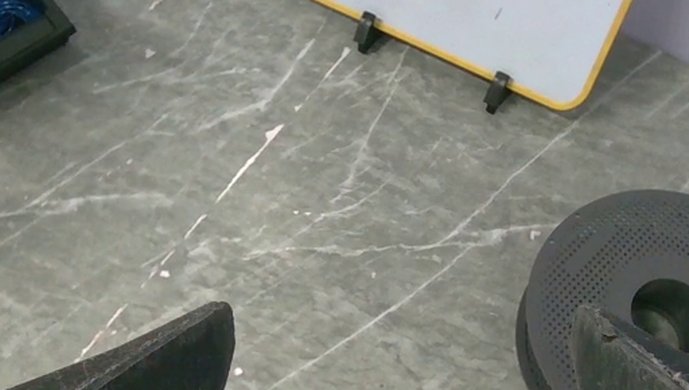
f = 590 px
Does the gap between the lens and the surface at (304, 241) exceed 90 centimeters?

Nope

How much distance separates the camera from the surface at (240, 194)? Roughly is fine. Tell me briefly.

The estimated depth of the surface at (240, 194) from the camera is 55 centimeters.

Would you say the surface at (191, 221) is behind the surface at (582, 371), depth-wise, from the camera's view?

Yep

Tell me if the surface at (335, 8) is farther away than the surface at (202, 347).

Yep

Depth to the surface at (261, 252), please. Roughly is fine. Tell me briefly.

From the lens, the surface at (261, 252) is about 51 centimeters away.

